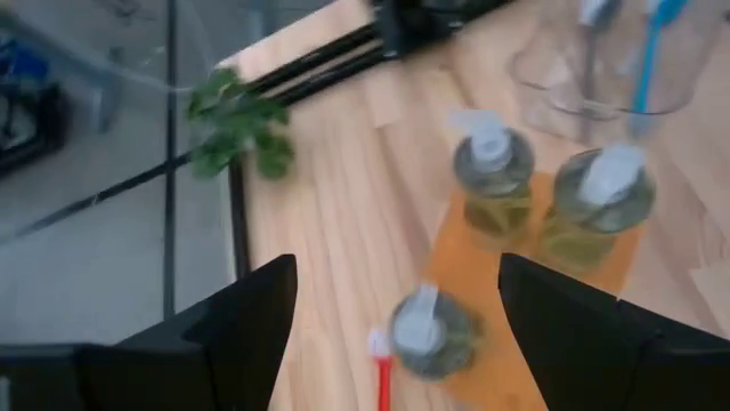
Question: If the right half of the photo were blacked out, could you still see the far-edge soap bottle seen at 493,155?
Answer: no

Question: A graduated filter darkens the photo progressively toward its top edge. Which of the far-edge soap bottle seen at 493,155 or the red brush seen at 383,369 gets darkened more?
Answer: the far-edge soap bottle

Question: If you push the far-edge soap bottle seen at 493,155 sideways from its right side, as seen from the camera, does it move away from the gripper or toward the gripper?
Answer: toward the gripper

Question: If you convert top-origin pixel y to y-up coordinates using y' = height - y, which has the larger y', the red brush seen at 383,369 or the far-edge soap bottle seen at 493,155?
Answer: the far-edge soap bottle

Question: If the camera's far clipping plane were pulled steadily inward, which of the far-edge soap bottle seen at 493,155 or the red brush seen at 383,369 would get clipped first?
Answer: the red brush

